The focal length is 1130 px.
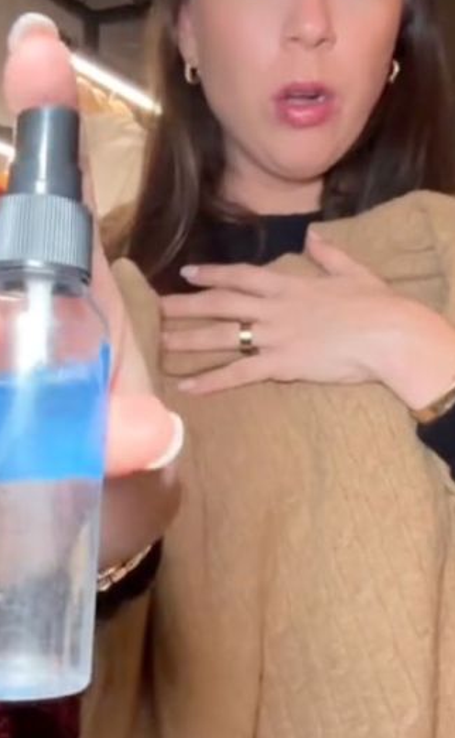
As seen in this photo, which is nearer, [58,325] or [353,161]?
[58,325]

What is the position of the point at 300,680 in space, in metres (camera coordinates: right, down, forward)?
(0.04, 0.16, 0.59)

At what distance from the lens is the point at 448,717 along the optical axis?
0.57 meters

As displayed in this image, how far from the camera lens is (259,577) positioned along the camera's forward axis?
23.7 inches

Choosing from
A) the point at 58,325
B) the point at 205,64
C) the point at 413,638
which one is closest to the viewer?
the point at 58,325

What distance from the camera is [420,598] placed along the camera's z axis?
0.57 meters

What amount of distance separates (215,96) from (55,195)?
0.42m

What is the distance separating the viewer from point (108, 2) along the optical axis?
2104 mm

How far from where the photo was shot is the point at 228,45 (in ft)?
2.19

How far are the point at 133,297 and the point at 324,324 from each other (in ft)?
0.35

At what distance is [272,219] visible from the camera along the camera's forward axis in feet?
2.37

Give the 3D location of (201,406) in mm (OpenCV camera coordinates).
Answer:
(-15, 21, 639)

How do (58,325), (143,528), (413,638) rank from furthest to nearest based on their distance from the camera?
(413,638)
(143,528)
(58,325)

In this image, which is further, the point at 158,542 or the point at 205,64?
the point at 205,64

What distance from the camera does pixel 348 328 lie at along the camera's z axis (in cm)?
62

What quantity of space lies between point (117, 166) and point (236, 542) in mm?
676

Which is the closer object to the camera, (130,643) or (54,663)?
(54,663)

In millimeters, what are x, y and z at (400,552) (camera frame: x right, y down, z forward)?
(88, 93, 583)

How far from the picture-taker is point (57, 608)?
1.01 feet

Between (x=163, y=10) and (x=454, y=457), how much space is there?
1.24 ft

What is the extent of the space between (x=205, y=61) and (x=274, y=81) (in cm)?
7

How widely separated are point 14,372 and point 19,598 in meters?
0.06

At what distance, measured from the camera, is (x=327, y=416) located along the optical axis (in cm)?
62
